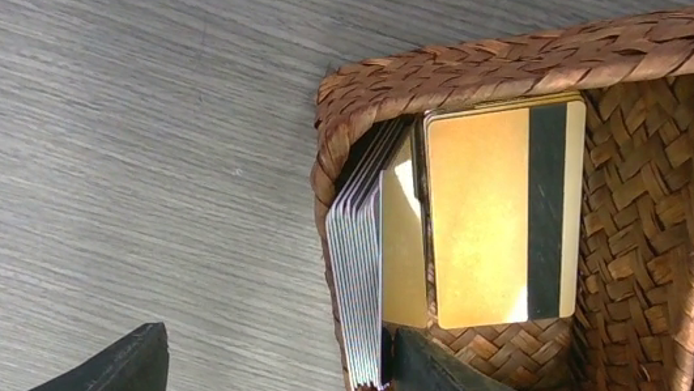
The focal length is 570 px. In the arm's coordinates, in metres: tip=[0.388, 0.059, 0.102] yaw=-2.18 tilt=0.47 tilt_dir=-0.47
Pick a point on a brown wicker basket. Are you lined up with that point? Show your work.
Brown wicker basket: pixel (627, 364)
Where the gripper would land: (293, 228)
Offset right in the image: about 0.115 m
Offset up in the image: about -0.027 m
Image right, in the arm's axes = (cos(yaw), sin(yaw)) = (cos(-2.18), sin(-2.18)) = (-0.572, -0.820)
Image up, in the arm's axes = (-sin(yaw), cos(yaw)) = (0.820, -0.572)
Move = offset right * image right + offset up * image up = 0.115 * (-0.572, -0.820) + (-0.027) * (0.820, -0.572) = (-0.088, -0.079) m
Goal = tip + move = (0.388, 0.059) + (-0.088, -0.079) = (0.300, -0.020) m
Distance to move = sqrt((-0.088)^2 + (-0.079)^2) = 0.118 m
Lined up (within 0.02 m)? 0.118 >= 0.02, so no
